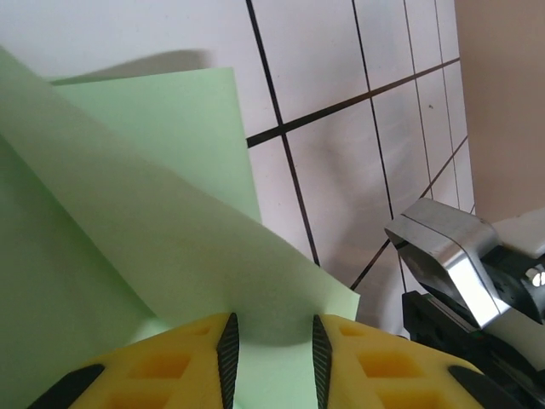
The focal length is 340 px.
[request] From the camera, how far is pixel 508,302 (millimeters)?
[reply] 128 millimeters, roughly.
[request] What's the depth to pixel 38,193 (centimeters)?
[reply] It's about 8 centimeters away.
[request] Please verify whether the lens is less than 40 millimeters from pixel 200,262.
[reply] no
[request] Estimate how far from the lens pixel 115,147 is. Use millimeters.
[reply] Depth: 72 millimeters.
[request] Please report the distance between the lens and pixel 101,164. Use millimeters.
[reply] That's 72 millimeters.
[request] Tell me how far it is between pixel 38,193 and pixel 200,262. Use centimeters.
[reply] ~4 centimeters
